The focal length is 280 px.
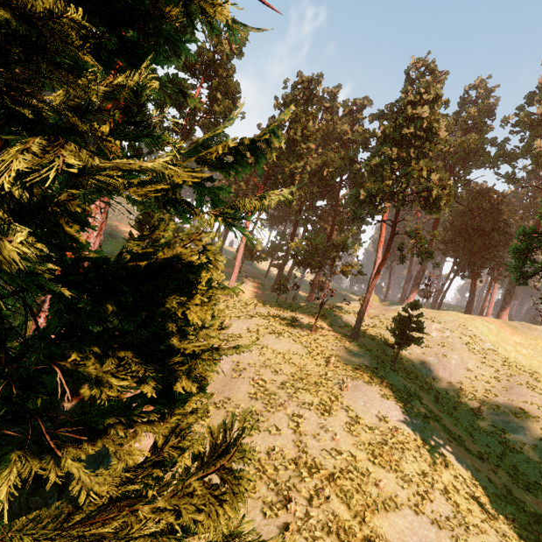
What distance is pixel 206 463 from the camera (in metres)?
4.80

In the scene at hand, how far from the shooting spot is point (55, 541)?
3.35 metres

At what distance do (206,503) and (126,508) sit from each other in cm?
112

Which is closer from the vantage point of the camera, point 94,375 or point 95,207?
point 94,375

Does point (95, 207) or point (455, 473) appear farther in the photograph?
point (455, 473)

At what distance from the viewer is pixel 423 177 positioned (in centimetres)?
2351

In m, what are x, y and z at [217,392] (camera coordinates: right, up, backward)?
(-3.16, -7.19, -16.49)

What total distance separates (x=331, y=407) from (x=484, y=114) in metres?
59.7

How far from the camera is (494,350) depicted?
96.5ft

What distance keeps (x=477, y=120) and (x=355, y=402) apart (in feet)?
184

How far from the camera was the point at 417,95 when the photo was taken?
24861mm

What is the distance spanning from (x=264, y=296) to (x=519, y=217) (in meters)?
62.3

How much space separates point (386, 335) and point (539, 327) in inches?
835

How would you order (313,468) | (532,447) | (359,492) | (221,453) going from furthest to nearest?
(532,447)
(313,468)
(359,492)
(221,453)

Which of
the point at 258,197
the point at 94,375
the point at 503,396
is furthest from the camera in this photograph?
the point at 503,396

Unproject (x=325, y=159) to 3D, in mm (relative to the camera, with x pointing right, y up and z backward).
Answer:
(8219, 16849, -42640)

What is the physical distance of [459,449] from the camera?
16.2 metres

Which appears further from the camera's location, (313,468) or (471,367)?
(471,367)

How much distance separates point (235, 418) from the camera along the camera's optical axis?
519cm

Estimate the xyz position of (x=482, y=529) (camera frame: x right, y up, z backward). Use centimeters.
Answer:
(847, -1034, -1117)

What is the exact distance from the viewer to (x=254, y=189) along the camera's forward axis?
4197 centimetres

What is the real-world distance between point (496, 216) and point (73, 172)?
196 feet

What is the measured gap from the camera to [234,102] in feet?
122
